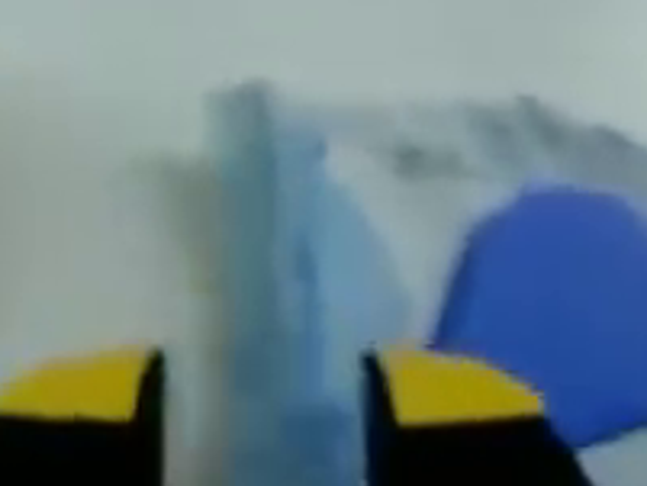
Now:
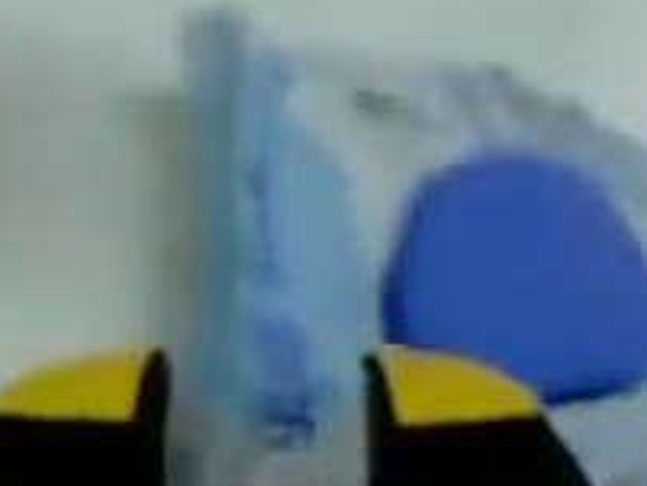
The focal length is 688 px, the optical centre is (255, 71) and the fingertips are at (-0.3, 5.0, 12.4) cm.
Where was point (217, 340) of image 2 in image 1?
[257, 423]
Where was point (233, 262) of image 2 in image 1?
[275, 342]
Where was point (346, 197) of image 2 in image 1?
[387, 261]
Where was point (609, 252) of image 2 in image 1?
out of view
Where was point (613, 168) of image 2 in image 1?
out of view
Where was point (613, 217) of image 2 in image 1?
out of view
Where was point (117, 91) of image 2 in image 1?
[141, 157]
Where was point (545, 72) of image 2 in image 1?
[570, 93]
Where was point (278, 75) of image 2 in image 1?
[313, 145]
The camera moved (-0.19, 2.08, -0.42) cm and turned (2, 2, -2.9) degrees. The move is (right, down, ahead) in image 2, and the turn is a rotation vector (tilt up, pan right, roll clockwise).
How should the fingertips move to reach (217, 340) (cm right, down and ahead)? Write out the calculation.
In image 1: (257, 423)
Lens distortion: too large to triangulate
Estimated depth ≈ 12.3 cm
Right of the camera ≈ -0.7 cm
Down from the camera ≈ 5.1 cm
Offset = (right, down, depth) - fingertips = (-0.7, 5.1, 12.3) - (-0.3, 5.0, 12.4) = (-0.4, 0.1, -0.1) cm
Between the fingers? yes
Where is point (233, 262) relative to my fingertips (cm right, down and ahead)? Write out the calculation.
In image 1: (275, 342)
Lens distortion: too large to triangulate
Estimated depth ≈ 13.1 cm
Right of the camera = (x - centre x) × depth / focal length = (233 - 255) × 13.1 / 688 = -0.4 cm
Down from the camera = (y - centre y) × depth / focal length = (262 - 71) × 13.1 / 688 = 3.6 cm
Offset = (right, down, depth) - fingertips = (-0.4, 3.6, 13.1) - (-0.3, 5.0, 12.4) = (-0.1, -1.4, 0.7) cm
Between the fingers? maybe
